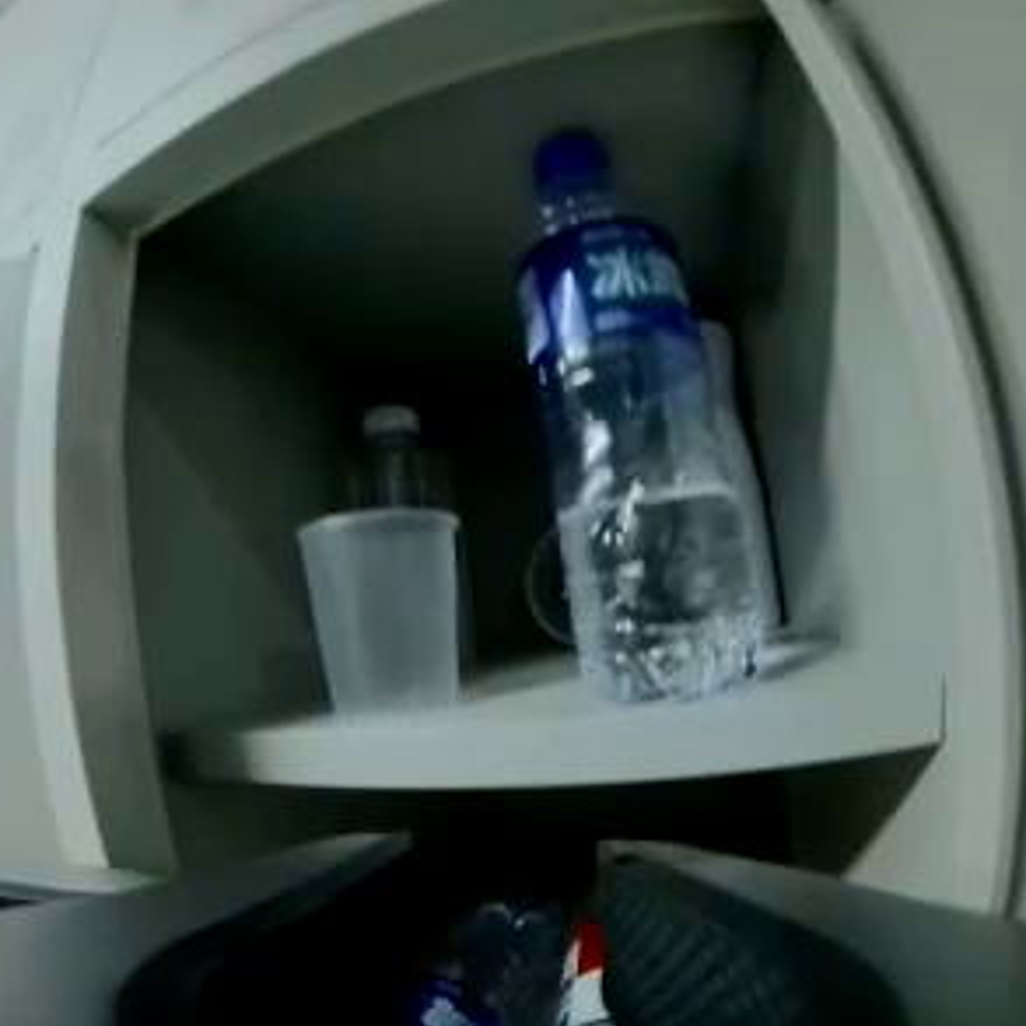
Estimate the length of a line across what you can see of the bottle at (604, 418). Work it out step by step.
Physical size ≈ 5.7 cm
Endpoints: (547, 428), (709, 402)
Size in the image = sqrt((709 - 547)^2 + (428 - 402)^2) = 164 px
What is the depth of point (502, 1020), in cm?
23.4
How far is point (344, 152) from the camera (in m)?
0.184
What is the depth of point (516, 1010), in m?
0.246
